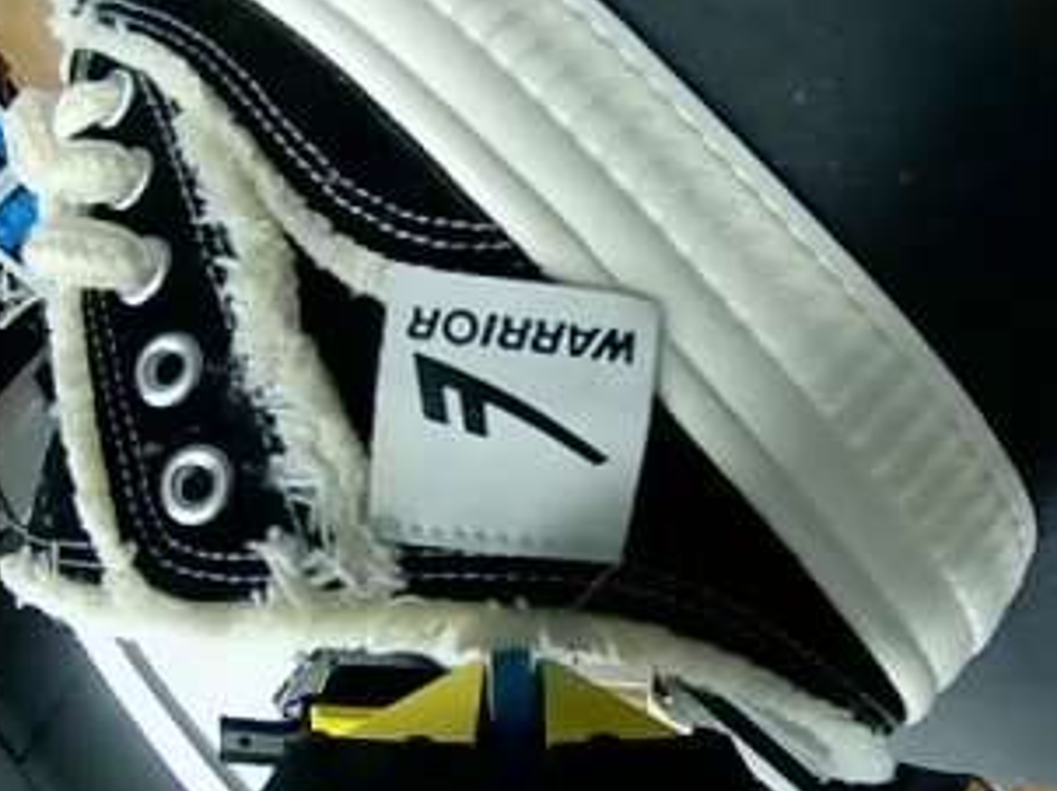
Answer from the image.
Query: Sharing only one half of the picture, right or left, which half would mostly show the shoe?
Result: left
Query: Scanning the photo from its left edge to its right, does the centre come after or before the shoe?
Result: after
